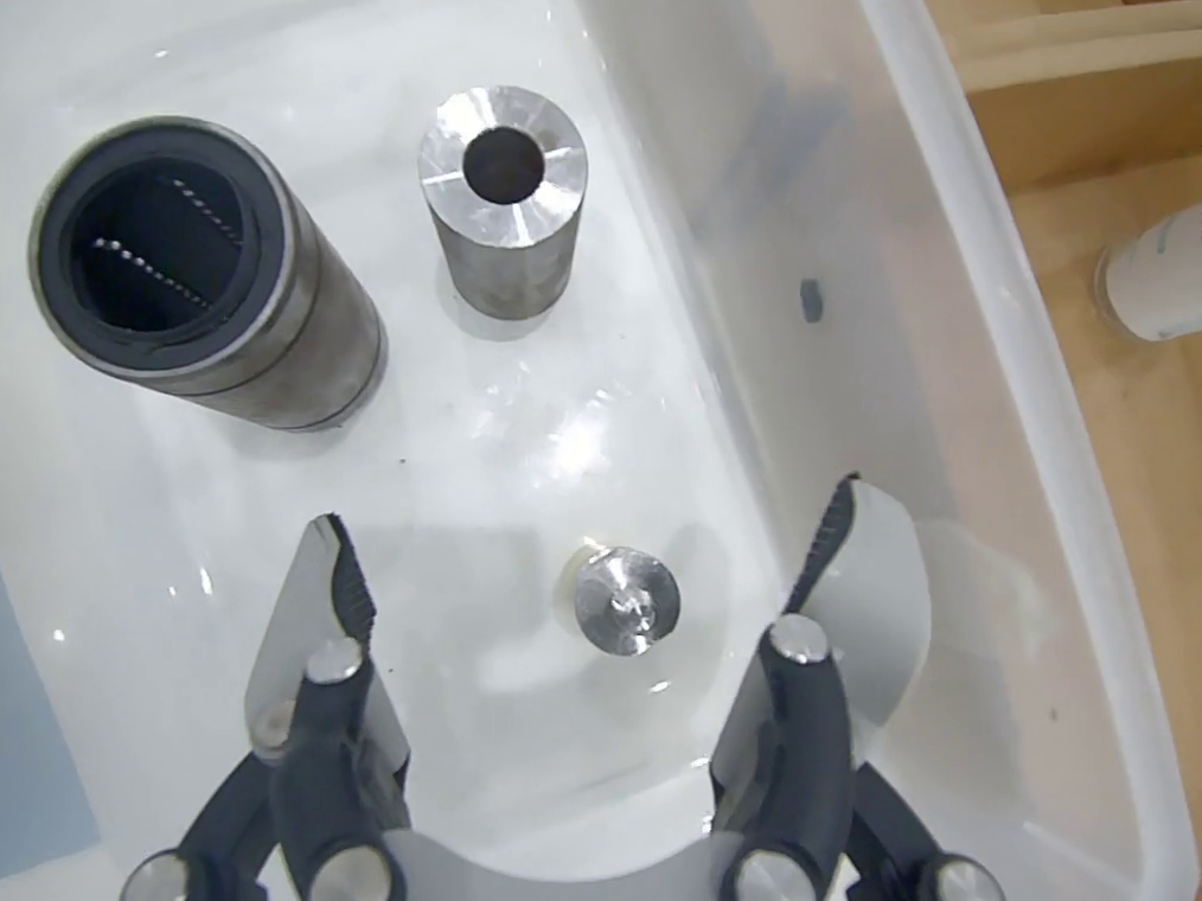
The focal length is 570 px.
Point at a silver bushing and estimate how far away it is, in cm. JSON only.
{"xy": [506, 197], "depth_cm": 13.2}
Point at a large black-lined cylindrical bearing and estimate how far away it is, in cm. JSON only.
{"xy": [204, 269], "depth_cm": 13.0}
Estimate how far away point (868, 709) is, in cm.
8.2
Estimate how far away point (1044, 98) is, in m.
0.13
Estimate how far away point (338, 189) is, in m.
0.17
